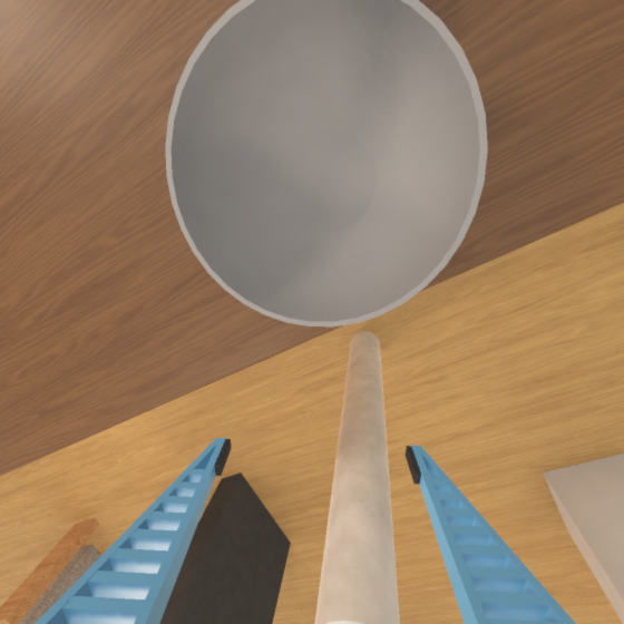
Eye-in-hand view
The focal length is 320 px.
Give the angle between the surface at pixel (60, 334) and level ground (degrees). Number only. 0
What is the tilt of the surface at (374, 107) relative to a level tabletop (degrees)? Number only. 36
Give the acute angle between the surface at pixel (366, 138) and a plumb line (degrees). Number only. 82
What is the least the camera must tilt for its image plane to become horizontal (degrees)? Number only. 22
